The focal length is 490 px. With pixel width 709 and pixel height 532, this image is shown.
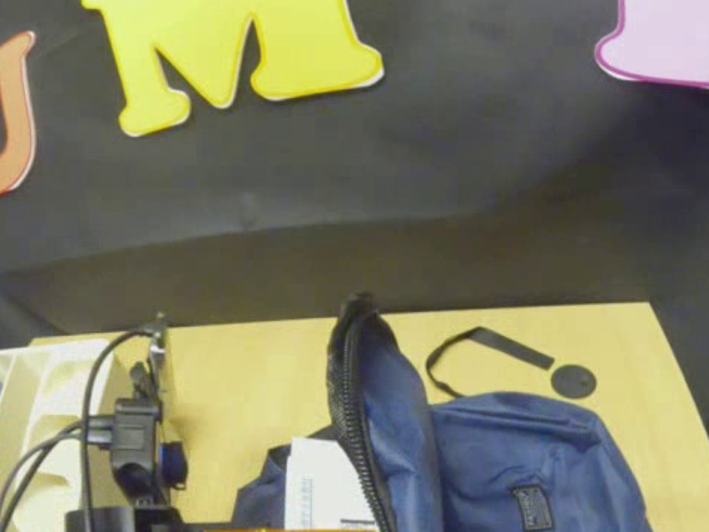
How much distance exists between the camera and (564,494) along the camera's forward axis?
361 mm

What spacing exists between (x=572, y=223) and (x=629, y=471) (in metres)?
0.335

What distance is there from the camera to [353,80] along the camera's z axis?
510 millimetres

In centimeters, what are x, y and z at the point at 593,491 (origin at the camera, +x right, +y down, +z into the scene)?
(21.6, 22.1, 35.7)

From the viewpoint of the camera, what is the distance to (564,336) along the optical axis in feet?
1.998

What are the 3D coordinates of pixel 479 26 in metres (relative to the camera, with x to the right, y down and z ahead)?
(0.111, -0.290, 0.441)

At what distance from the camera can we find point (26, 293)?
2.665 ft

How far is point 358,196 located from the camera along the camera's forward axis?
586mm

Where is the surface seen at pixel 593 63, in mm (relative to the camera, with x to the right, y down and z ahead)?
(224, -253, 422)

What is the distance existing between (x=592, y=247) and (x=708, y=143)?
219mm

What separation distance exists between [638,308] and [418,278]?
328mm

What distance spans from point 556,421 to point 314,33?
0.524 metres

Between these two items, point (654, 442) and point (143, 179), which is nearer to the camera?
point (654, 442)

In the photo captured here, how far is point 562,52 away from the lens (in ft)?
1.406

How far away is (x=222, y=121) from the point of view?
1.873 ft

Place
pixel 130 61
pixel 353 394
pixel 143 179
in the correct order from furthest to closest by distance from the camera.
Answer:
pixel 143 179
pixel 130 61
pixel 353 394

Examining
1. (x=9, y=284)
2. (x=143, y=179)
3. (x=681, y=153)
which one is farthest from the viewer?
(x=9, y=284)

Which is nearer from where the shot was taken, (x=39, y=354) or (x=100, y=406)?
(x=100, y=406)

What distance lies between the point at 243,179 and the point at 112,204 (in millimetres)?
229

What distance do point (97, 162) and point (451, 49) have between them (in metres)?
0.498

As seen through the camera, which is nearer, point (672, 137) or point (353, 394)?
point (353, 394)

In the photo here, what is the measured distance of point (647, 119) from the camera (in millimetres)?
442

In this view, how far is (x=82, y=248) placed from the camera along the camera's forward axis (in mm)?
732
